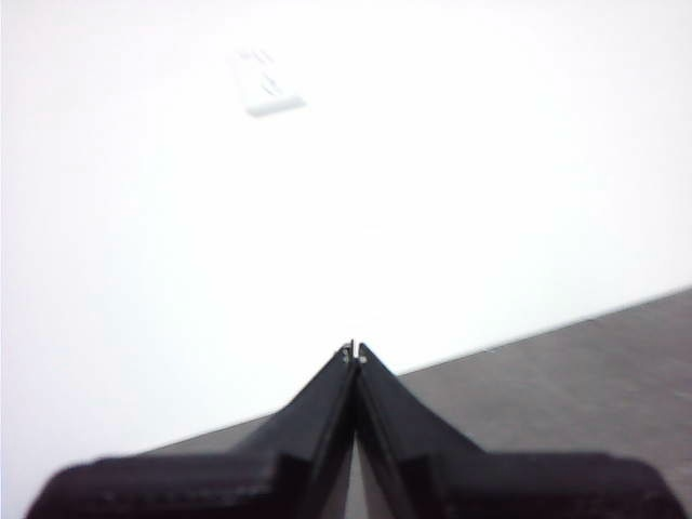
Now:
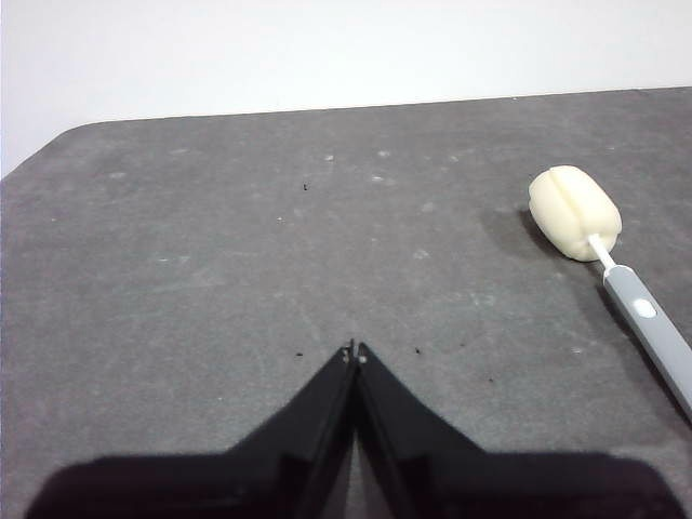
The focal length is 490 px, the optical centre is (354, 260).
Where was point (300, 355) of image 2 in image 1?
out of view
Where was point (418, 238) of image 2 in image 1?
out of view
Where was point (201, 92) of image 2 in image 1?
[212, 410]
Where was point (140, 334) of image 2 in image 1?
out of view
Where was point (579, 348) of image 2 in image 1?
out of view
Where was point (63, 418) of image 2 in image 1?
out of view
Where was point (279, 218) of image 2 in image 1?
out of view
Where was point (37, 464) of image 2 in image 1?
out of view
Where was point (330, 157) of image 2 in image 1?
hidden
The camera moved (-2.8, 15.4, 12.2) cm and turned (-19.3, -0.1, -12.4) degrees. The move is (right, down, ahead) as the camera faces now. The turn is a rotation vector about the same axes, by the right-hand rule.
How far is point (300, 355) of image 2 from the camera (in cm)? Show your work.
Match in image 1: out of view, so can't triangulate
Depth by eye ≈ 29.8 cm
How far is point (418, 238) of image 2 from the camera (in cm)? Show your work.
Match in image 1: out of view, so can't triangulate
Depth by eye ≈ 41.1 cm
